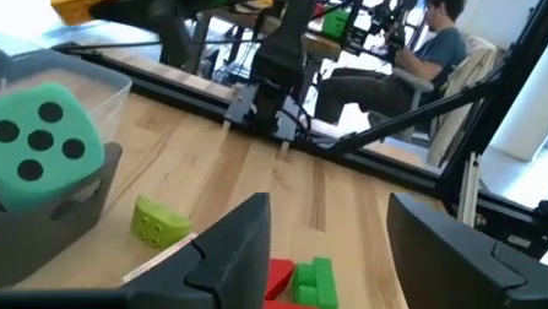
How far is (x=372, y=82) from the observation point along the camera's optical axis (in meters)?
2.229

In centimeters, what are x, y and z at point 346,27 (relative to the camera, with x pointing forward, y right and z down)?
(211.0, 39.3, -68.8)

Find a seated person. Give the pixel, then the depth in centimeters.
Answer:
(443, 50), 211.5 centimeters

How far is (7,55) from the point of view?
1.875ft

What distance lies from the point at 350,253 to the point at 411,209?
1.388ft

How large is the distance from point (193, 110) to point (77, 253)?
369 mm

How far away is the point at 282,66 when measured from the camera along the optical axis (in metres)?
0.639

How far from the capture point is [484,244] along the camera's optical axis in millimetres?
72

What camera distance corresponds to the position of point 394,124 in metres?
0.663

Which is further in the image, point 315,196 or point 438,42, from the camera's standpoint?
point 438,42

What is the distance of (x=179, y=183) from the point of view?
512 mm

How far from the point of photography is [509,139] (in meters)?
3.945

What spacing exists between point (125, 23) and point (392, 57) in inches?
78.73

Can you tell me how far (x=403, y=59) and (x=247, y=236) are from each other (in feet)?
7.467

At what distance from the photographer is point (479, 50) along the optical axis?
209.2cm

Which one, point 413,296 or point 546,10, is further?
point 546,10

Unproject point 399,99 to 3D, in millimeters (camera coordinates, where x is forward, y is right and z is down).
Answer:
(2222, 716, -312)

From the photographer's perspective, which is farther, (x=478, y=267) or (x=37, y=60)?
(x=37, y=60)
